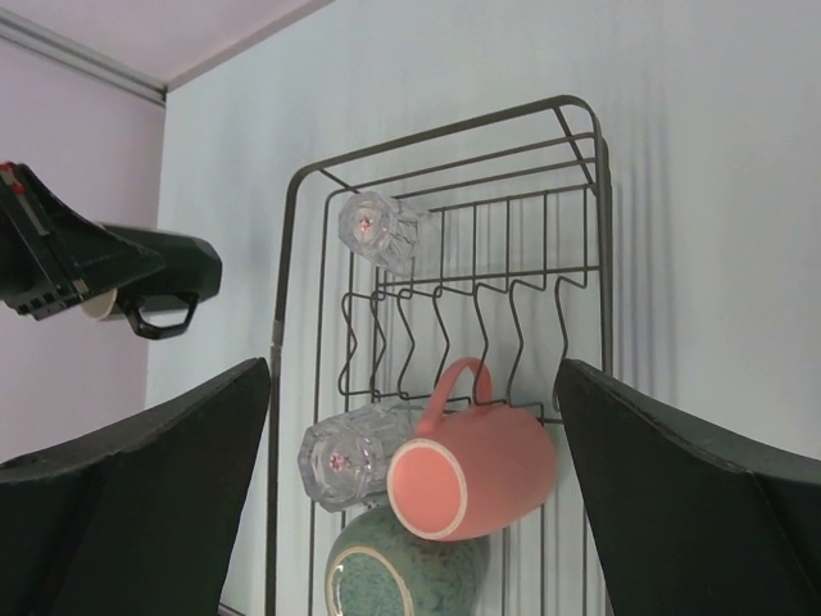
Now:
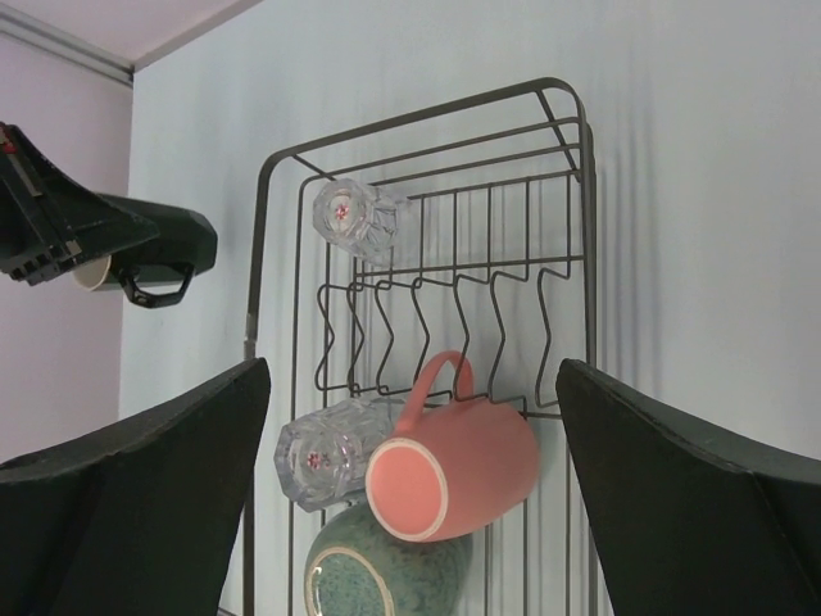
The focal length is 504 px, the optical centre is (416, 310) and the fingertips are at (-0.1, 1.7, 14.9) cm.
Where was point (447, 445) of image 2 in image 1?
[467, 447]
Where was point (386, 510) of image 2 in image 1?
[407, 508]
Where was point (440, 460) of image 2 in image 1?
[460, 460]
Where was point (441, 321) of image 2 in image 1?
[461, 329]
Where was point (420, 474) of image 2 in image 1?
[440, 474]
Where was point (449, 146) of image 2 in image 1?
[468, 161]
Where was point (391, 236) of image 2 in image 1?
[413, 247]
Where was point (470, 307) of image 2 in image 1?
[489, 315]
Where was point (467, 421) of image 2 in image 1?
[486, 425]
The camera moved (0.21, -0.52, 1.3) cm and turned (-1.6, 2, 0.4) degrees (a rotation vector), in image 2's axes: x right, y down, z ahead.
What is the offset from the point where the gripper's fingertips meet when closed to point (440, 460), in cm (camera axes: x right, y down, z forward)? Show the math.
Match in image 1: (460, 460)
Lens distortion: small
With the camera's turn undone = (460, 460) rotated by (1.6, -2, -0.4) degrees = (443, 444)
Disparity in y = 444 - 460 = -16 px
Pixels from centre = 444 - 310 = 134 px
Depth = (focal length * move down - pixels from centre * move ahead) / disparity = (504 * (-0.52) - 134 * 1.3) / (-16) = (-262.08 - 174.2) / (-16) = -436.28 / (-16) = 27.3 cm
Right of the camera = (x - centre x) * depth / focal length = (440 - 416) * 27.3 / 504 = 1.3 cm
Down from the camera = (y - centre y) * depth / focal length = (460 - 310) * 27.3 / 504 = 8.1 cm
From the fingertips = (right, down, depth) - fingertips = (1.3, 8.1, 27.3) - (-0.1, 1.7, 14.9) = (1.4, 6.4, 12.4) cm
Between the fingers? no
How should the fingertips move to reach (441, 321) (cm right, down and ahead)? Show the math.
Match in image 1: (461, 329)
Lens distortion: small
With the camera's turn undone = (461, 329) rotated by (1.6, -2, -0.4) degrees = (443, 315)
Disparity in y = 315 - 321 = -6 px, too small to triangulate
Depth by eye: about 41.7 cm
Right of the camera = (x - centre x) * depth / focal length = (441 - 416) * 41.7 / 504 = 2.1 cm
Down from the camera = (y - centre y) * depth / focal length = (321 - 310) * 41.7 / 504 = 0.9 cm
From the fingertips = (right, down, depth) - fingertips = (2.1, 0.9, 41.7) - (-0.1, 1.7, 14.9) = (2.2, -0.8, 26.8) cm
Between the fingers? no
